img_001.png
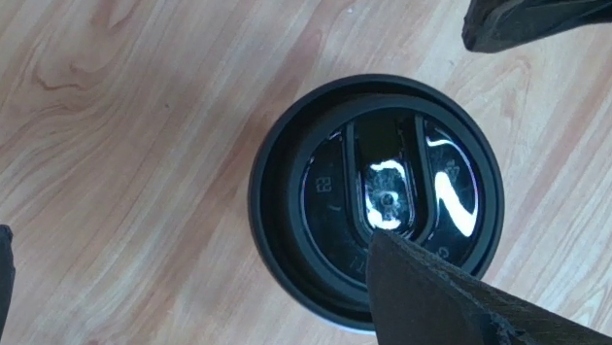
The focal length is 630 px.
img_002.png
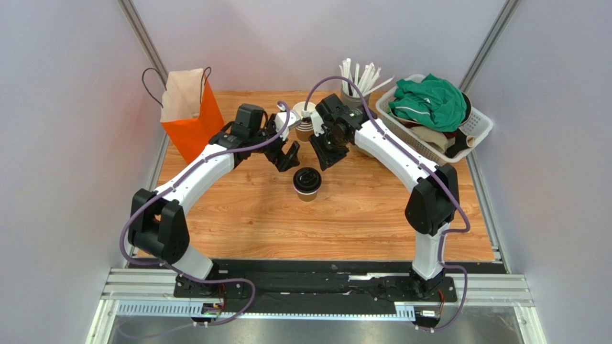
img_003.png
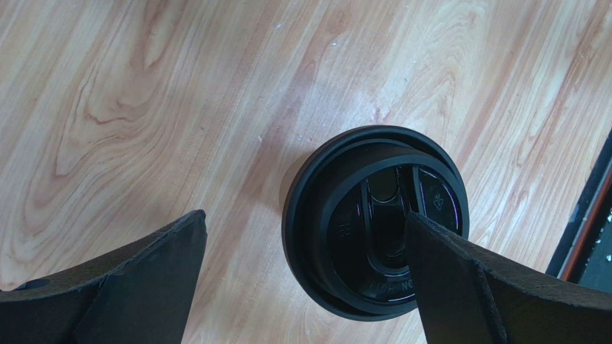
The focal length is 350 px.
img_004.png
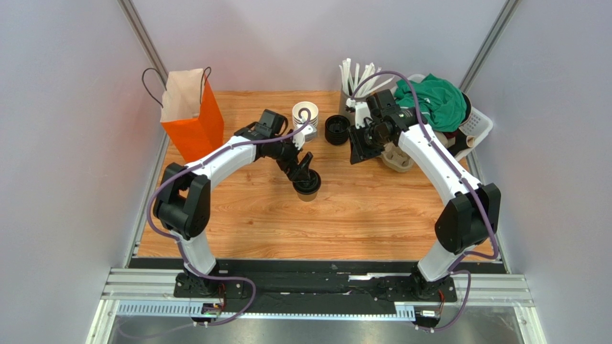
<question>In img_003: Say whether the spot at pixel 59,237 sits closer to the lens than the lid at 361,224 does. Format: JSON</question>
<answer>{"estimate": false}</answer>
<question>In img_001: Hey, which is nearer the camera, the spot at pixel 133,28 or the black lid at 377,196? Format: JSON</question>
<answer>{"estimate": "black lid at 377,196"}</answer>
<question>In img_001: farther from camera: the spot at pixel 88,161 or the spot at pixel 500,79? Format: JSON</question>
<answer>{"estimate": "spot at pixel 500,79"}</answer>
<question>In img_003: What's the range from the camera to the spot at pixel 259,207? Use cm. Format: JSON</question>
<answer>{"estimate_cm": 24.2}</answer>
